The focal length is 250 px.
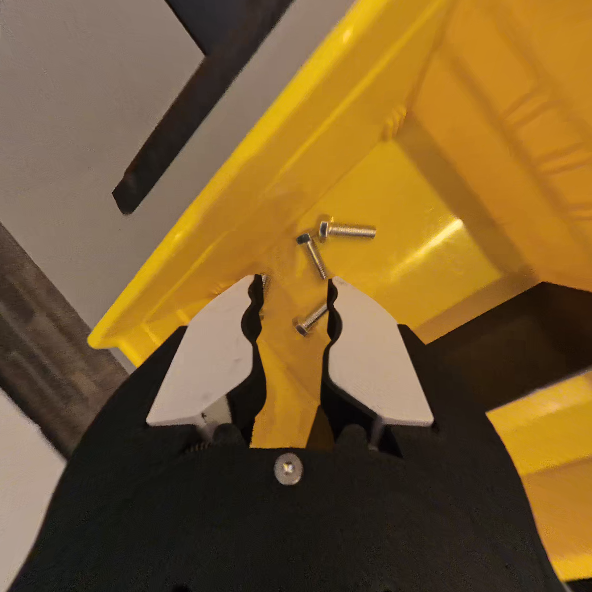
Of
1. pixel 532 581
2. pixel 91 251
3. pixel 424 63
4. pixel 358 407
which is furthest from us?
pixel 91 251

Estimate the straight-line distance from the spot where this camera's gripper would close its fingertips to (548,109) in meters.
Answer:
0.117

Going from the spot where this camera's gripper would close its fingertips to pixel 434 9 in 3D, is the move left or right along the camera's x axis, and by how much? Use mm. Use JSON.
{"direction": "right", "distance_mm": 45}

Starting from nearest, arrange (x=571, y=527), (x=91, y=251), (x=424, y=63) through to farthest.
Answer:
(x=424, y=63) → (x=571, y=527) → (x=91, y=251)

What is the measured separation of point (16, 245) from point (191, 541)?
197.9cm

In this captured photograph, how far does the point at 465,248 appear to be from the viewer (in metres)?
0.160

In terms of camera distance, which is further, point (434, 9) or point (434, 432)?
point (434, 9)

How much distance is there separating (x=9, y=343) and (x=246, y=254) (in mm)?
2331

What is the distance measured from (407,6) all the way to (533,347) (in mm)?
144

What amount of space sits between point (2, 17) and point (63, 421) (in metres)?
2.277

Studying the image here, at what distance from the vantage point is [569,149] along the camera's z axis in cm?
8.7

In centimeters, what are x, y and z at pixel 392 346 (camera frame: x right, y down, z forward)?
(3.3, 1.7, 8.4)

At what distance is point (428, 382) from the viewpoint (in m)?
0.072

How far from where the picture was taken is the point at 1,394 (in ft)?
5.557

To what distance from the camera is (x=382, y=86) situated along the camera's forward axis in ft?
0.332

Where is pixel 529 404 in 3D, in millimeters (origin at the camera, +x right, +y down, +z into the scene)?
(165, 77, 176)

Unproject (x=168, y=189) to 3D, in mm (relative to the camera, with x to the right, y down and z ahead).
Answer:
(-105, -88, 205)

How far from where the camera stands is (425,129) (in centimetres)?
14.9

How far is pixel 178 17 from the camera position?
6.64 inches

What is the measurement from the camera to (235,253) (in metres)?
0.152

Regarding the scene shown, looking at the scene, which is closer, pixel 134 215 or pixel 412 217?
pixel 412 217

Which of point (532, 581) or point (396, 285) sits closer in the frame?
point (532, 581)

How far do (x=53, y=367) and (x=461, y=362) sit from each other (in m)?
2.179

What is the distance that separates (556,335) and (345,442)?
127 millimetres

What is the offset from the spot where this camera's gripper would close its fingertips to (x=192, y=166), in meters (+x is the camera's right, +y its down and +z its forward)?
(-0.080, -0.092, 0.050)

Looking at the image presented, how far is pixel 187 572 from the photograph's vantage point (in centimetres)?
3.8

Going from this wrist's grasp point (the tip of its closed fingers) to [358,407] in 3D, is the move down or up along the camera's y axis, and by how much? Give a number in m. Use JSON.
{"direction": "down", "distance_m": 0.038}
